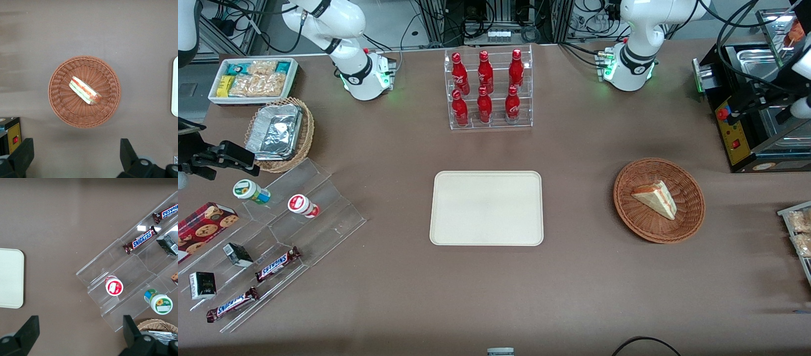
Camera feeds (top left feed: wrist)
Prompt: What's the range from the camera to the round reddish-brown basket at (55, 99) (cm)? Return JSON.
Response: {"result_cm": 62.2}

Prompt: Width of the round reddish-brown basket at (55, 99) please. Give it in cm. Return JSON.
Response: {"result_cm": 29.1}

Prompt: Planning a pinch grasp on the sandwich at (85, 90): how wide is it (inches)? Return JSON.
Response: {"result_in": 2.2}

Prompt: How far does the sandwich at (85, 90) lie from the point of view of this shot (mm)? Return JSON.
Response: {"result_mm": 546}

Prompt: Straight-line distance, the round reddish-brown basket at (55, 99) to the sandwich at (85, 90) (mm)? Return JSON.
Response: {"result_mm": 151}

